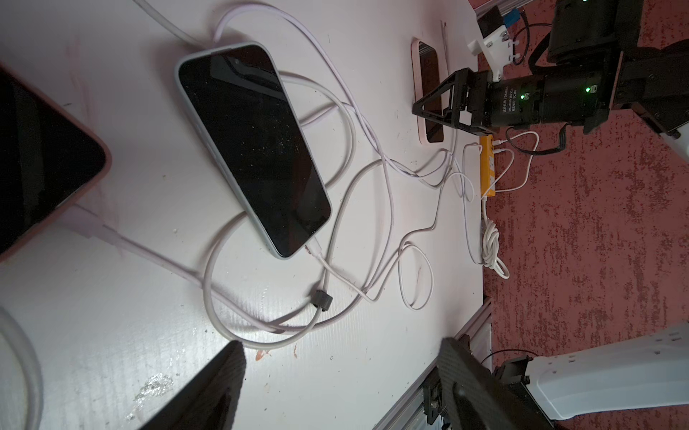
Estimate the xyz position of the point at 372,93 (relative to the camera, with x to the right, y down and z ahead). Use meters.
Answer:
(0.039, -0.144, 0.311)

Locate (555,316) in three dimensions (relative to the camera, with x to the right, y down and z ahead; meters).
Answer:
(0.525, 0.237, 0.593)

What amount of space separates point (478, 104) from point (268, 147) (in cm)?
28.1

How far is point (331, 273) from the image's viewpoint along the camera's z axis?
0.819 feet

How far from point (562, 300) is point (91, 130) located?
0.84m

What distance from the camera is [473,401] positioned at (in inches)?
2.88

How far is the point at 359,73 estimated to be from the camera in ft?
0.96

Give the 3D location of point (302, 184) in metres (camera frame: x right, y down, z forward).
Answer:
(-0.036, -0.024, 0.218)

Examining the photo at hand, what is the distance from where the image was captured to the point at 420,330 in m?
0.39

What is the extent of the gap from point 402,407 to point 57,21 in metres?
0.48

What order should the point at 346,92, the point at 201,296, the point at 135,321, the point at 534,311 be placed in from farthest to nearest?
the point at 534,311 > the point at 346,92 > the point at 201,296 > the point at 135,321

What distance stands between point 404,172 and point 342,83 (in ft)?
0.50

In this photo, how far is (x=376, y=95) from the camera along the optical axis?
31.7 centimetres

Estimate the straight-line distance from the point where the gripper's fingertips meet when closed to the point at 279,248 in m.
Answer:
0.12

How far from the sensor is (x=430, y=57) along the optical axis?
0.41 meters

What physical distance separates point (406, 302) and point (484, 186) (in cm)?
42.8

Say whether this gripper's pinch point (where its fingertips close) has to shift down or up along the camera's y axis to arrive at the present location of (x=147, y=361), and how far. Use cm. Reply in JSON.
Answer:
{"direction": "down", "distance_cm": 3.6}

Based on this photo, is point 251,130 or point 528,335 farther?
point 528,335

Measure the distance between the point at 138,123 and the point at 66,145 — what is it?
36 mm

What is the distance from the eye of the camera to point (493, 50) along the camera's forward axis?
327mm

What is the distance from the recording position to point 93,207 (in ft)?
0.44

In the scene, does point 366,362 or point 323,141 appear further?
point 366,362

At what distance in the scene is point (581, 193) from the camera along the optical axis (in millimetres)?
548

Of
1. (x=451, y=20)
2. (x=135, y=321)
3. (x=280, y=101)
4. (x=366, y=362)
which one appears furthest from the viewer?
(x=451, y=20)

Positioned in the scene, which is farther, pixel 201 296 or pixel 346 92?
pixel 346 92

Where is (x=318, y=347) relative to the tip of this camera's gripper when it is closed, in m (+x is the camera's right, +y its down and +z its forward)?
(-0.024, 0.077, 0.149)

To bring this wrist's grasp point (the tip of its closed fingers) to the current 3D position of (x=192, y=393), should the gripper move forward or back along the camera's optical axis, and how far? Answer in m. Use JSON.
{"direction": "back", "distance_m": 0.029}
